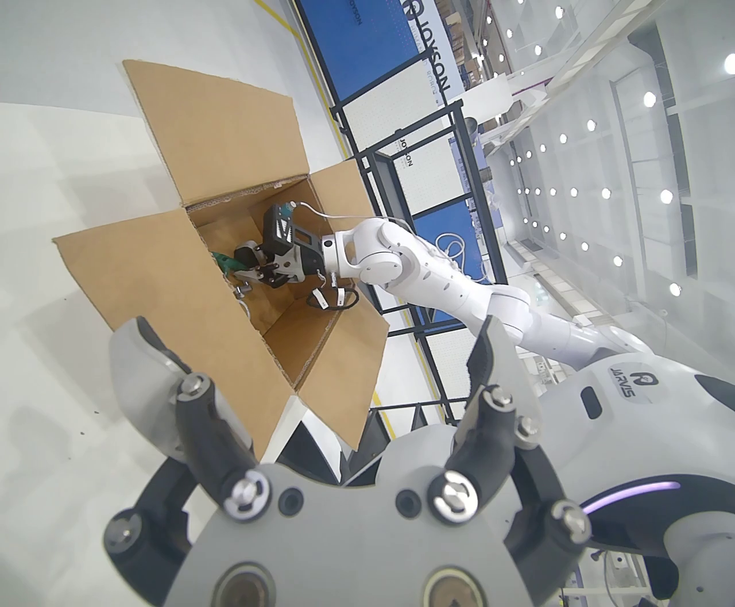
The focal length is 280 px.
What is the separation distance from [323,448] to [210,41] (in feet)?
7.511

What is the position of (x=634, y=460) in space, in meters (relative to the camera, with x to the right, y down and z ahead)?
(0.359, 0.192, 0.316)

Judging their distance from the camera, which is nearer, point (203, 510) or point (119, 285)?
point (119, 285)

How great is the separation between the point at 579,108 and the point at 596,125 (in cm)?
43.5

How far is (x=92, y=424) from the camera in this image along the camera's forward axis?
10.60 inches

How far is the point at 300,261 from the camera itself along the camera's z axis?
1.502 ft

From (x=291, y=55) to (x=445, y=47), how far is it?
1.533m

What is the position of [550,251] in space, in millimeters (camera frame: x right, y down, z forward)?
(4109, -1176, 5531)

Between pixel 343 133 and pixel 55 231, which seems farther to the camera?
pixel 343 133

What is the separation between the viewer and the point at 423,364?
11.753 feet

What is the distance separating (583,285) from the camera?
4.803 m

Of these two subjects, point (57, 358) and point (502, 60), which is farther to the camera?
point (502, 60)

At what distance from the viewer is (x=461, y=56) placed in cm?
353.0

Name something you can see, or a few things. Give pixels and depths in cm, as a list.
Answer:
- box (229,131): 30.0 cm

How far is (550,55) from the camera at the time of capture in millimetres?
3585

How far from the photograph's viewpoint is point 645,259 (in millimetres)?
3651

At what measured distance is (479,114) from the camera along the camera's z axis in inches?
149.83

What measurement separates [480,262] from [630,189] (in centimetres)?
277.2
